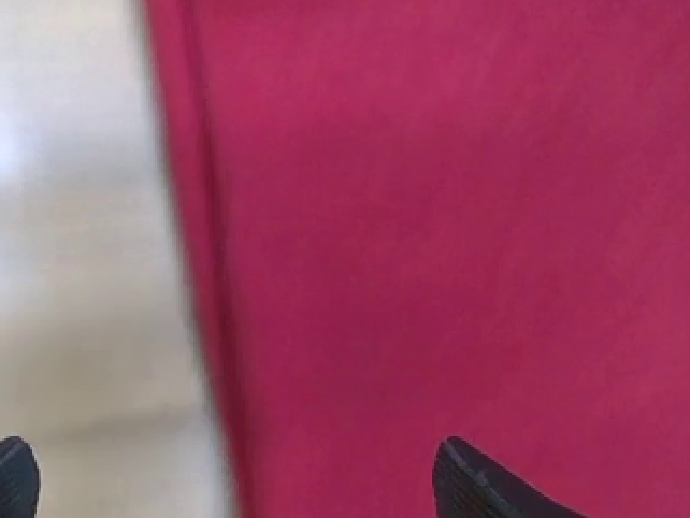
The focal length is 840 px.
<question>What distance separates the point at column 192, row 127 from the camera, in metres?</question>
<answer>about 0.202 metres</answer>
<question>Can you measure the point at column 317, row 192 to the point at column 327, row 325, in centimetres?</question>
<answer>about 3.3 centimetres</answer>
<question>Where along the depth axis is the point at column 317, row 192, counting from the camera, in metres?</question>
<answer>about 0.213 metres</answer>
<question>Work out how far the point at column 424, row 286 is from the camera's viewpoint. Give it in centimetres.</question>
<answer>about 22.1 centimetres</answer>
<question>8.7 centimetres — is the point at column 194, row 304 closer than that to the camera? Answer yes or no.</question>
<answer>no</answer>
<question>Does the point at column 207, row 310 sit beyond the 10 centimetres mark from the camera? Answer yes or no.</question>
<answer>yes</answer>
